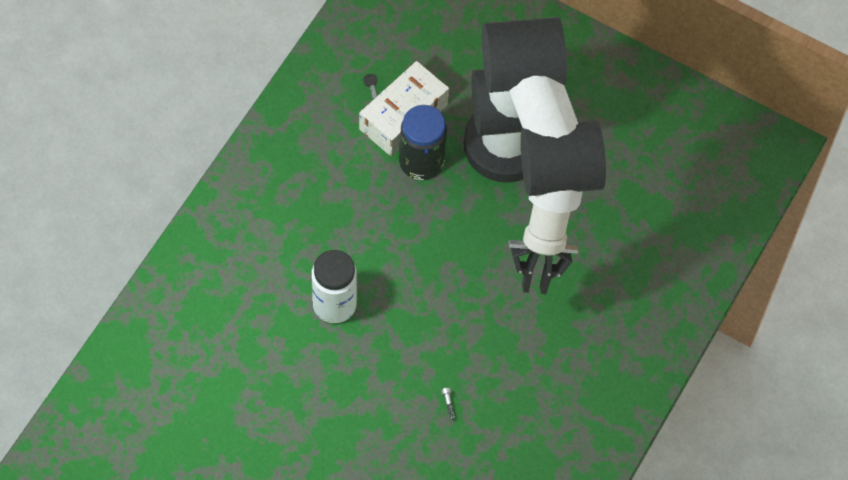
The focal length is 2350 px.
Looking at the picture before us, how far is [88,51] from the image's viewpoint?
4.793m

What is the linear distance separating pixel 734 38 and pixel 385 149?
1.892 ft

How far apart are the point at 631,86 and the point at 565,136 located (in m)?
0.455

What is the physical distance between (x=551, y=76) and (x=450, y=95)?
0.435 meters

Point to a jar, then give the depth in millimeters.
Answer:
(334, 286), 3494 millimeters

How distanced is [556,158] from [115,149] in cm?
155.2

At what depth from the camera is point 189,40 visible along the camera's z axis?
4.811m

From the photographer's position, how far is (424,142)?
3.609m

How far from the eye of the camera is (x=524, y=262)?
3.531 m

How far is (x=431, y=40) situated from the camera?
3.835 metres

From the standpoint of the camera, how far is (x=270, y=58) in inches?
188.94

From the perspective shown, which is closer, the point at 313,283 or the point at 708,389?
the point at 313,283

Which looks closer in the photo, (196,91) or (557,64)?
(557,64)

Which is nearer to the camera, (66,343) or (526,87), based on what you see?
(526,87)

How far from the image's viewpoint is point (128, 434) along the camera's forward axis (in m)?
3.528

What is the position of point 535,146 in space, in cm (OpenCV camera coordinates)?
(16.0, -13.4, 337.7)

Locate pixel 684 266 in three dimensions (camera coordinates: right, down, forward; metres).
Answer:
(0.407, 0.041, 3.674)

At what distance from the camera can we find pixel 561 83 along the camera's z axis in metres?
3.399
